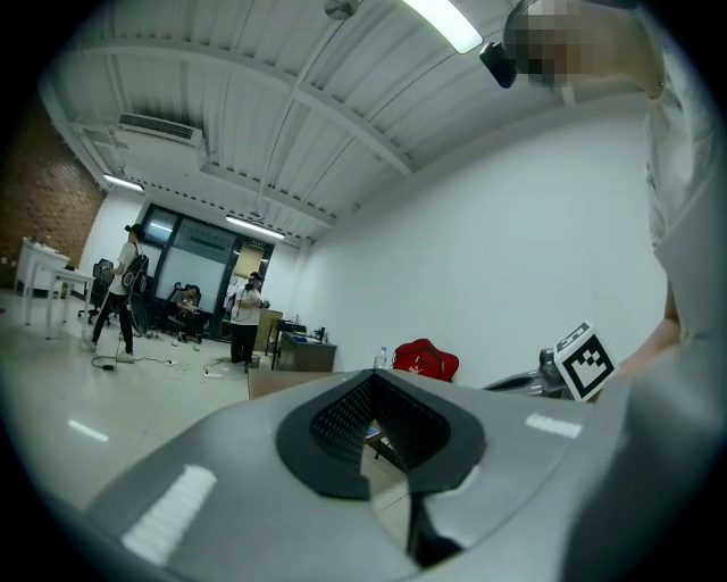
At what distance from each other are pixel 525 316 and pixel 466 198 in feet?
3.093

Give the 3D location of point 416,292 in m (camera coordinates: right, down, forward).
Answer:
(0.377, 0.026, 1.281)

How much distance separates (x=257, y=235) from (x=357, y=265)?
316.9cm

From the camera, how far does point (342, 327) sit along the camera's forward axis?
1.926 m

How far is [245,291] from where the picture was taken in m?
2.310

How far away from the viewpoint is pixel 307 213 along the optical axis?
107.41 inches

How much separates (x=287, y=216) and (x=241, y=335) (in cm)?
240.8

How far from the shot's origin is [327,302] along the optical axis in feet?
7.740

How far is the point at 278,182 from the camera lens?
224.7 cm

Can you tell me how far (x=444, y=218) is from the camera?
123.8 cm

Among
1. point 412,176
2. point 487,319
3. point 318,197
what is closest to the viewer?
point 487,319

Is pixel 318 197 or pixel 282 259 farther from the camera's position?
pixel 282 259

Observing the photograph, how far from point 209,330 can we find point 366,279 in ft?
12.397

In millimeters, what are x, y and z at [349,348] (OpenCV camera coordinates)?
(-186, 620, 1735)

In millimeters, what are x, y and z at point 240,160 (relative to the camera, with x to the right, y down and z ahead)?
(-1819, -1848, 1775)

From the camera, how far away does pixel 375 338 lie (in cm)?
149.0

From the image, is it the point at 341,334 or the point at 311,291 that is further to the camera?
the point at 311,291

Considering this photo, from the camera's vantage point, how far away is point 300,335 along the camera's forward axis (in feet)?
7.198

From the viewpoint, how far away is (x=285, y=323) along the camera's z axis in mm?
2592

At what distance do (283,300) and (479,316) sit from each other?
3.914 metres

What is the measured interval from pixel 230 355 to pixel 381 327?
281.6 centimetres

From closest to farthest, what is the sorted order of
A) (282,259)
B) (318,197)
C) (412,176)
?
(412,176) < (318,197) < (282,259)

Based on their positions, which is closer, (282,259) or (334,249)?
(334,249)
